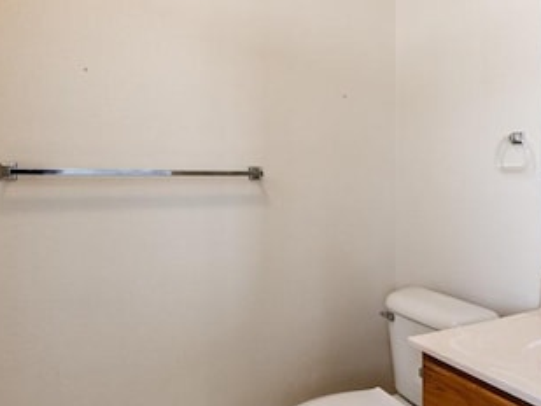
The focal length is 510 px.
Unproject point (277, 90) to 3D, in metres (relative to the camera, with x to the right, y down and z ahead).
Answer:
(0.04, -0.42, 1.96)

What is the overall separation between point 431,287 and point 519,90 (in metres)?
0.83

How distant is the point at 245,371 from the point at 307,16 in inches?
53.9

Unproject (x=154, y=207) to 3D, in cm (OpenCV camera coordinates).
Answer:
(-37, 1, 183)

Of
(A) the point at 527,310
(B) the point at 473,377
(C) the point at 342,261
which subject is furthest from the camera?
(C) the point at 342,261

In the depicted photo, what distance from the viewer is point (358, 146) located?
2101 mm

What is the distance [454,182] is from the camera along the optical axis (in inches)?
71.6

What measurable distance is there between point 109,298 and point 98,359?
0.65 ft

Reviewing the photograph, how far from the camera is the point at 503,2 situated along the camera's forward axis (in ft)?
5.18

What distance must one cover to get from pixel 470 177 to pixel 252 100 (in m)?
0.84

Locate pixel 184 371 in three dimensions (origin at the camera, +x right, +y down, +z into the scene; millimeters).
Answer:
(-281, 588, 1876)

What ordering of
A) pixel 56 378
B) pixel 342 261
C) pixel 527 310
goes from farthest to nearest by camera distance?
pixel 342 261
pixel 56 378
pixel 527 310

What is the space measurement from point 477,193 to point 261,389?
3.56ft

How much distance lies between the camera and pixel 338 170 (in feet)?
6.79

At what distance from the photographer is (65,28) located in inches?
67.8

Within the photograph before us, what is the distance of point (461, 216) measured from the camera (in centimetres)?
178

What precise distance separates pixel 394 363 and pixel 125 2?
1.53m

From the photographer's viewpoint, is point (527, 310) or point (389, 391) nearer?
point (527, 310)

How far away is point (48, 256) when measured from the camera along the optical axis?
173 cm

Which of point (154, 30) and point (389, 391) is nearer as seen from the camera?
point (154, 30)

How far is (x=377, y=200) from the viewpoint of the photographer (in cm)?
214

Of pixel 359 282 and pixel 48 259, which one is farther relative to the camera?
pixel 359 282

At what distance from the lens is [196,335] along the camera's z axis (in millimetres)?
1883
